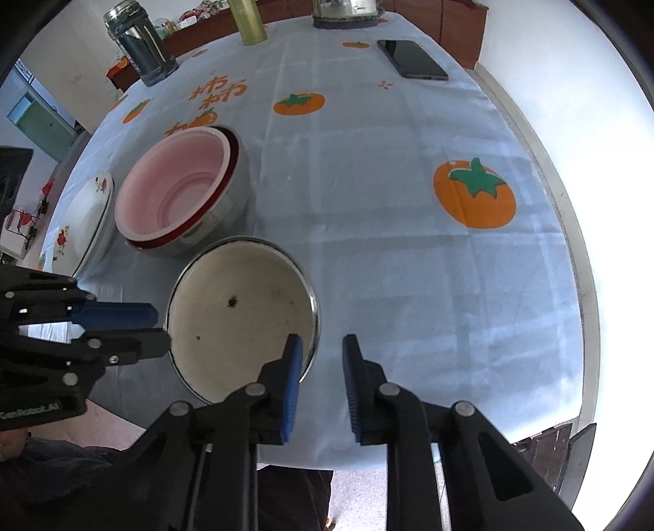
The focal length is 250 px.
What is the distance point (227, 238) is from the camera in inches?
6.08

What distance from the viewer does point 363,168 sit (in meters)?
0.210

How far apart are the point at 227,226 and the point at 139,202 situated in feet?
0.352

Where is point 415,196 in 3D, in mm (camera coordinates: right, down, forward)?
(82, -71, 195)

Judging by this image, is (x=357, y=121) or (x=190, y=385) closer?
(x=190, y=385)

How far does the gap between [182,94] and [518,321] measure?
24.53 inches

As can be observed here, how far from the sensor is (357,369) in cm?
9.2

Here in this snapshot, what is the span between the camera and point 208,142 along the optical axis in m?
0.182

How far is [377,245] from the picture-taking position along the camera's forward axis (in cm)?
18.8

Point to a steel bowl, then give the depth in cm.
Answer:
[229, 204], 16.2 cm

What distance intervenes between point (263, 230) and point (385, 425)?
0.587 feet

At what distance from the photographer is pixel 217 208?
0.152m

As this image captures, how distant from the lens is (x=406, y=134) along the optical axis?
0.217m

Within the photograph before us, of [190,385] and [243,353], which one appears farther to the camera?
[243,353]

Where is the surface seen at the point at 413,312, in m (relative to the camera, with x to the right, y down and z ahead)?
(0.067, 0.023, 0.170)

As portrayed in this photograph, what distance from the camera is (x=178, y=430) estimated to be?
0.056 m

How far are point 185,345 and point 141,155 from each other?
34.8 cm

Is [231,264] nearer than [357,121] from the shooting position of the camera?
Yes
